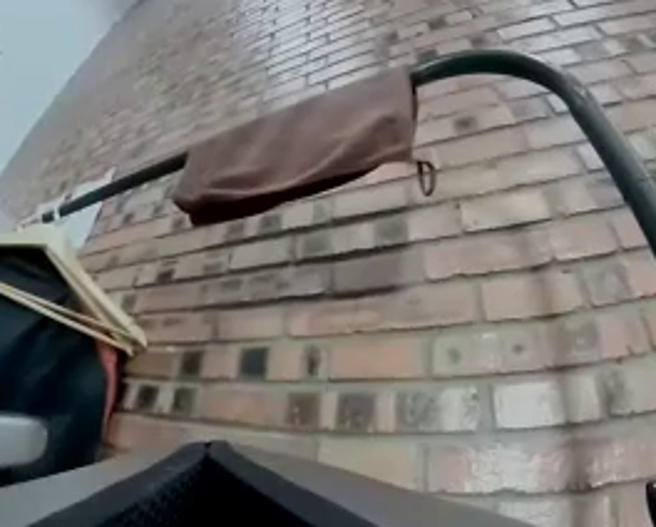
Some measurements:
Measured point to point, the rail at (513, 70) and the cloth at (301, 150) are 224 millimetres apart.
Of the rail at (513, 70) and point (45, 93), the lower depth value goes to the rail at (513, 70).
The cloth at (301, 150) lies at roughly 376 millimetres from the camera.
From the lens, point (53, 451) is about 405 millimetres away.
The depth of point (90, 3) is 2563 millimetres.
